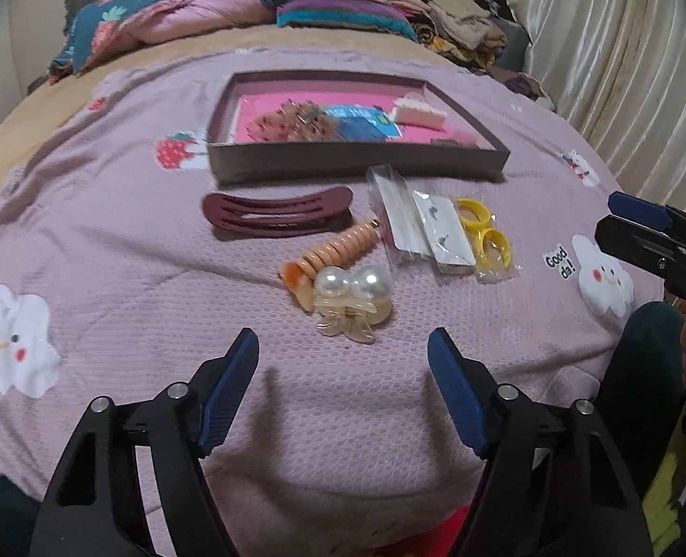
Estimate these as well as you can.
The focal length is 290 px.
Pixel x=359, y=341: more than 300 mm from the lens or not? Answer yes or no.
No.
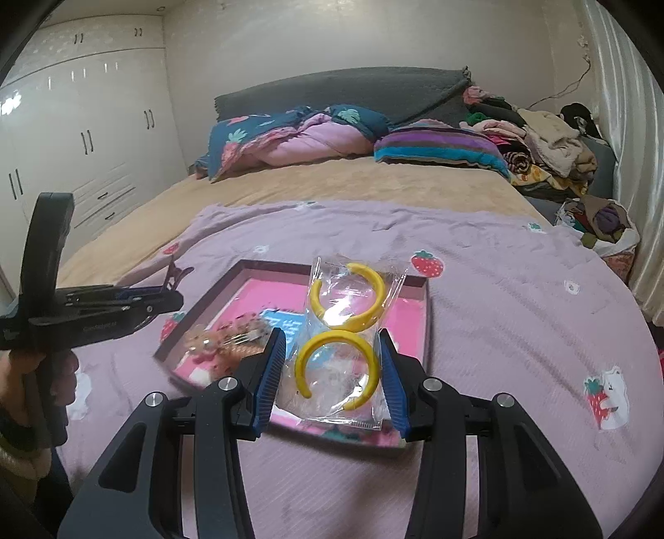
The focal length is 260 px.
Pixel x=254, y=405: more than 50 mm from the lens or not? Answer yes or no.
Yes.
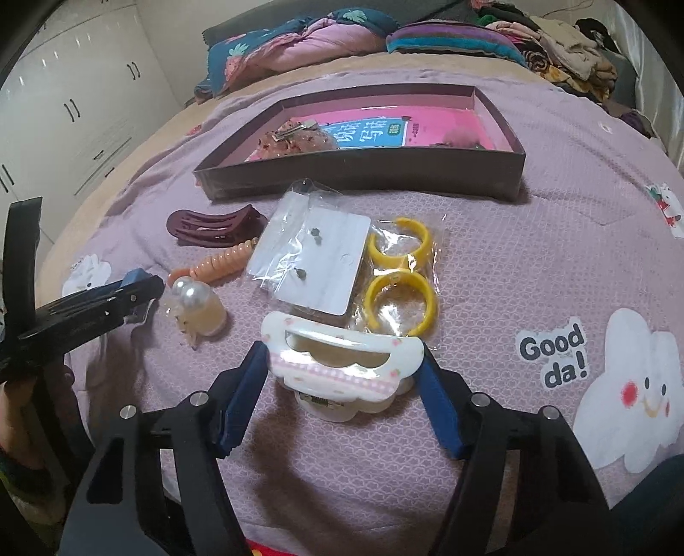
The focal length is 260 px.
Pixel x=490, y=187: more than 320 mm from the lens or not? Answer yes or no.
No.
